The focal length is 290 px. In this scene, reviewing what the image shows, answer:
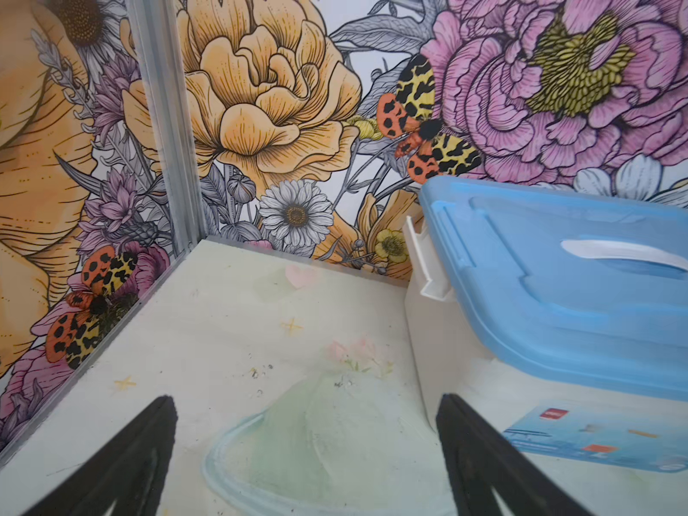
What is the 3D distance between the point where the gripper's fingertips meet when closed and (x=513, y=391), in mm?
202

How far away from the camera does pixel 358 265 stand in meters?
0.53

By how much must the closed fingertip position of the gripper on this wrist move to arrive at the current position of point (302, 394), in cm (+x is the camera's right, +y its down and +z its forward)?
(-3.6, 9.3, 22.4)

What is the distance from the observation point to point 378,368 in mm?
361

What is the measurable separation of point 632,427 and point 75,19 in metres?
0.60

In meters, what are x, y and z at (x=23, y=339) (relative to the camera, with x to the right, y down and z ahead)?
(-0.317, 0.076, 0.252)

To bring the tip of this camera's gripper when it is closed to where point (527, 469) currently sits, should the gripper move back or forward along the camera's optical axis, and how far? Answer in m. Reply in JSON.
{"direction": "back", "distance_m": 0.025}

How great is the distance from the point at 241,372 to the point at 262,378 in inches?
0.98

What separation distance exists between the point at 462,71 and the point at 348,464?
417 mm

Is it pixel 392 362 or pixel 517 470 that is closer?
pixel 517 470

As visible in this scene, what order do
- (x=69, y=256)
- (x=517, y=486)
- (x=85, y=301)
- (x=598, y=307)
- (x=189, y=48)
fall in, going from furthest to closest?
(x=189, y=48) → (x=85, y=301) → (x=69, y=256) → (x=598, y=307) → (x=517, y=486)

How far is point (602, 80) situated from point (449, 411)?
427 millimetres

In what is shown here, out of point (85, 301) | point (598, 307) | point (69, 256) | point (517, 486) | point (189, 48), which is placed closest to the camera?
point (517, 486)

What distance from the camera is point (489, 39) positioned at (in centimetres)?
33.5

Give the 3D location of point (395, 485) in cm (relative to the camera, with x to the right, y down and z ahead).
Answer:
(4.5, 19.3, 27.6)

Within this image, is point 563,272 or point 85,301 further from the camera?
point 85,301

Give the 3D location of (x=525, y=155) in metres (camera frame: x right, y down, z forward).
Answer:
(0.233, -0.126, 0.406)

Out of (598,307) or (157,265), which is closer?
(598,307)

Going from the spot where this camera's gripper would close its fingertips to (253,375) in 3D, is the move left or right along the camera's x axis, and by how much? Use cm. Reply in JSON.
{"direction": "left", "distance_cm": 9.3}

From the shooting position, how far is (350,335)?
0.39 meters

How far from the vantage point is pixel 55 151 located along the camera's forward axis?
248 mm

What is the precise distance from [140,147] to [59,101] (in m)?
0.11

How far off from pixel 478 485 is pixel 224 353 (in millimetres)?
314

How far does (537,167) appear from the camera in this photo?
1.352 ft

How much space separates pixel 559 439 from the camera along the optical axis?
0.29 meters

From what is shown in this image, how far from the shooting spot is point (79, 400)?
0.27 m

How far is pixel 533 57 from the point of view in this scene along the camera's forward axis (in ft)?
1.12
